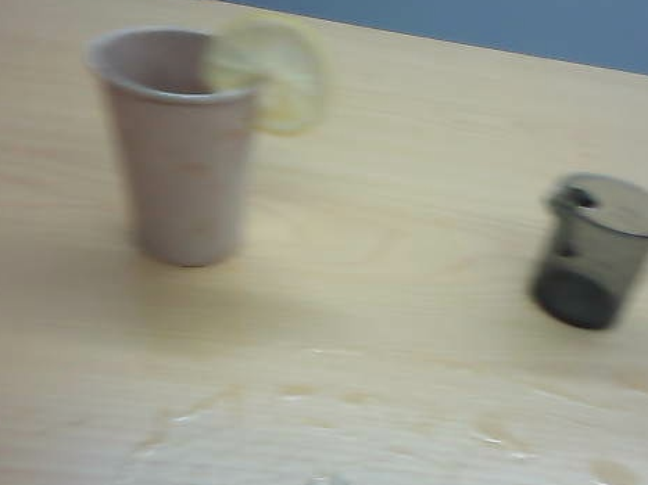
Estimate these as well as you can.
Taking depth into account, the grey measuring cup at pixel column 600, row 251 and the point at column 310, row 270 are 14 cm apart.
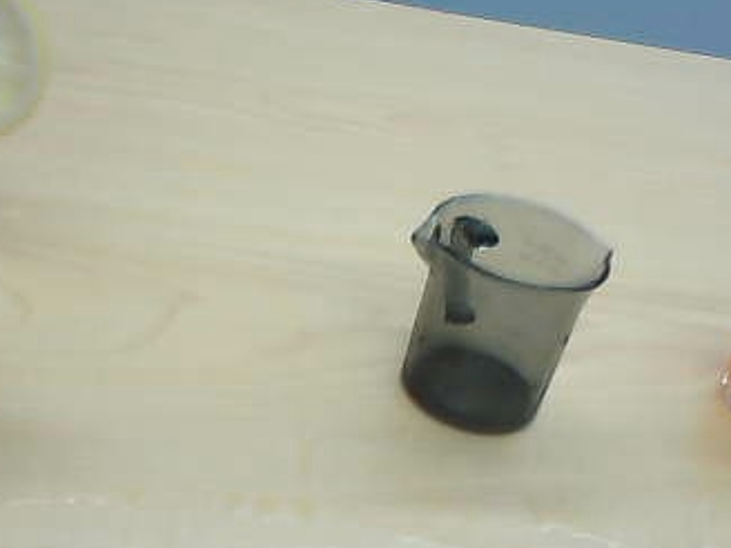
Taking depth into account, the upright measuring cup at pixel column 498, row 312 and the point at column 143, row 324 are 12 cm apart.
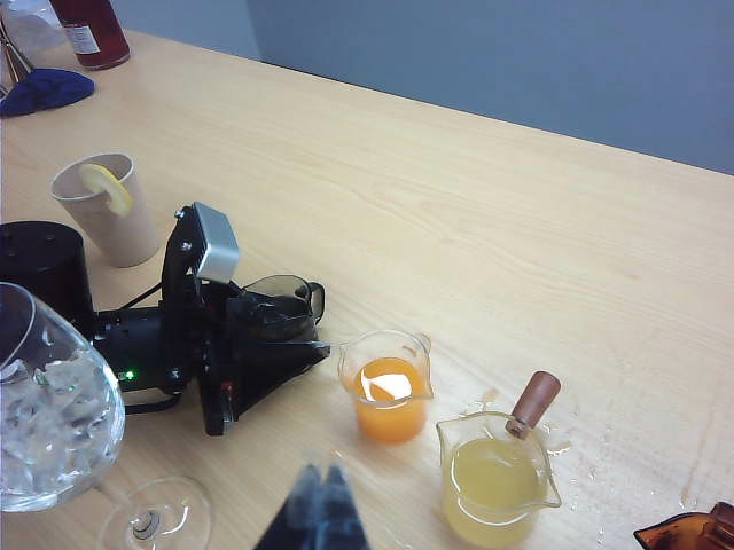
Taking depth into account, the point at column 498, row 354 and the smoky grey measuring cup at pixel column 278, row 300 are 18 cm apart.
